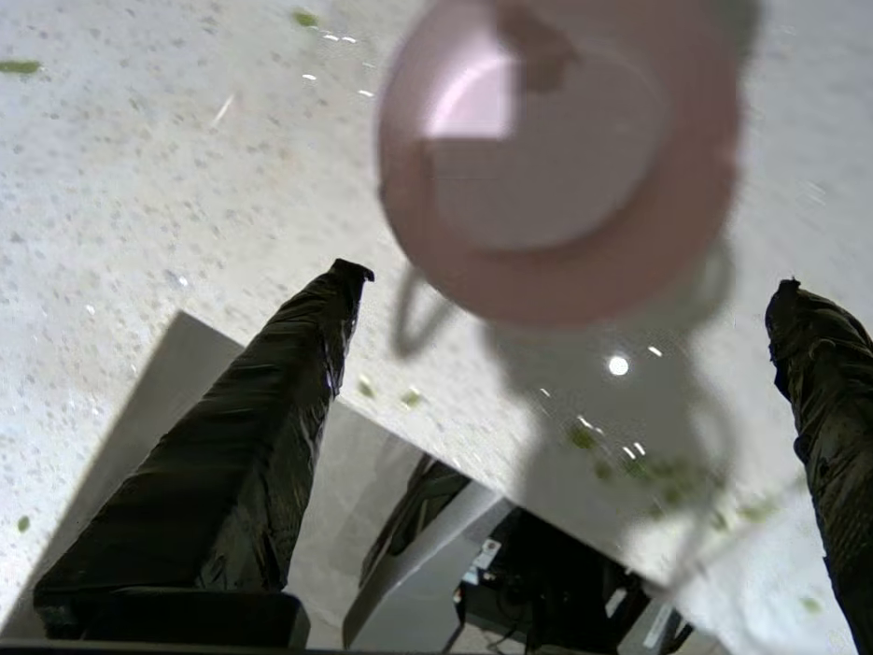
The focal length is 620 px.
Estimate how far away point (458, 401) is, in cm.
26.8
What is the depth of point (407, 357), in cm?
25.9
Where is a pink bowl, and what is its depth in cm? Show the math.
Location: (560, 99)
Edges: (380, 163), (734, 163)
Span in pixels = 734 − 380 = 354 px
True span ≈ 13.9 cm
Depth = focal length × true span / span in pixels = 620 × 13.9 / 354 = 24.3 cm
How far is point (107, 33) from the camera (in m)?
0.206
